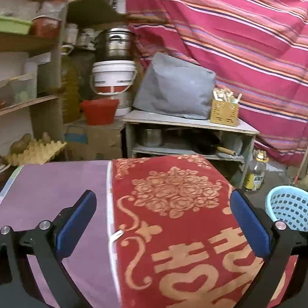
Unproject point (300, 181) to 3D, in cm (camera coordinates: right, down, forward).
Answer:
(144.6, 30.6, 111.9)

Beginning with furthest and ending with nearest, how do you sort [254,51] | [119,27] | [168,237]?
[254,51] → [119,27] → [168,237]

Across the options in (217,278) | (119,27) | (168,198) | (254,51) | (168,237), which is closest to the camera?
(217,278)

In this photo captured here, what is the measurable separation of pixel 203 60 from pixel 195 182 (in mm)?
948

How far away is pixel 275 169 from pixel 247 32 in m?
1.36

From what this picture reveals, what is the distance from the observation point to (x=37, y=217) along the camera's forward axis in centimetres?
28.9

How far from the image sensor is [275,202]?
0.39m

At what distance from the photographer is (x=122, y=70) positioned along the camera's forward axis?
914 millimetres

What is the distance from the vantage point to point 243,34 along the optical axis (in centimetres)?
83.1

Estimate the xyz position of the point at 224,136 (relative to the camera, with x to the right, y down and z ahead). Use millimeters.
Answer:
(453, -111, 986)

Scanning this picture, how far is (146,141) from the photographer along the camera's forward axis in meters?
1.01

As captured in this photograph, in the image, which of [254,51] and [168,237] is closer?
[168,237]

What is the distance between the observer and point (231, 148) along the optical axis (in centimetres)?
94.4

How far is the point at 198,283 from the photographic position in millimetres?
192

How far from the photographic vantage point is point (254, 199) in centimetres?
105.9

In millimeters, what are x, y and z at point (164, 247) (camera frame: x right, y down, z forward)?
(17, 171, 265)

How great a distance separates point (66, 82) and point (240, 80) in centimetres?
117.9

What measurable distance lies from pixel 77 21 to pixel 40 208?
1.25 meters

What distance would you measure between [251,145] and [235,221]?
67.7 centimetres

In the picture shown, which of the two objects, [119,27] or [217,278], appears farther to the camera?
[119,27]

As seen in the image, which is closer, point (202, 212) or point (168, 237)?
point (168, 237)

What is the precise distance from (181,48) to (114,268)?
1.25 metres

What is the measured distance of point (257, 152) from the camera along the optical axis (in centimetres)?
113.6
